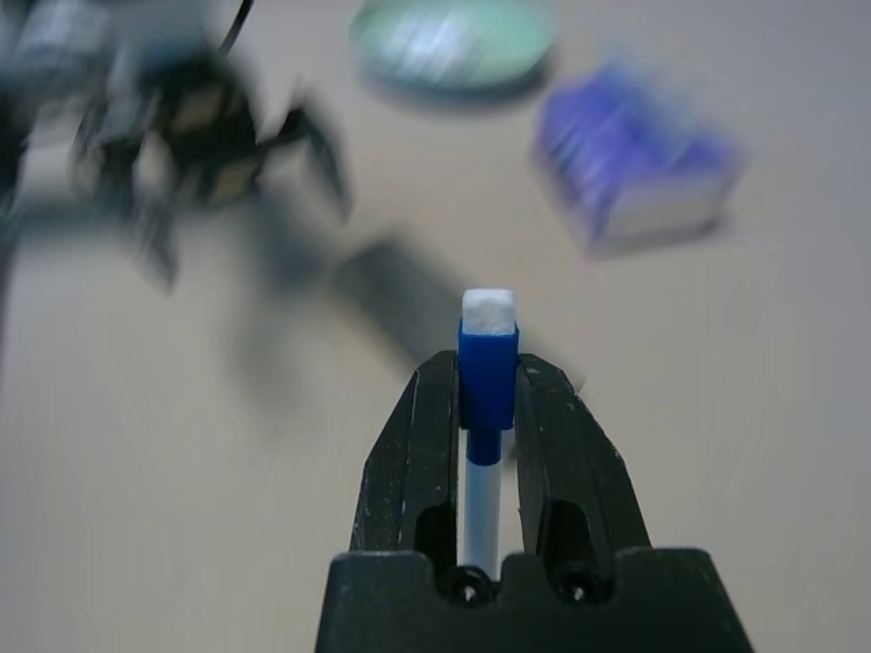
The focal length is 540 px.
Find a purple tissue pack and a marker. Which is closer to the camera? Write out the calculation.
Purple tissue pack: pixel (640, 173), depth ≈ 34.6 cm
Marker: pixel (487, 327), depth ≈ 11.7 cm
Comparison: 11.7 < 34.6
Closer: marker
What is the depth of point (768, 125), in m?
0.51
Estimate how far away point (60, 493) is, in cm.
25.4
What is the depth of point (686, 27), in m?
0.63
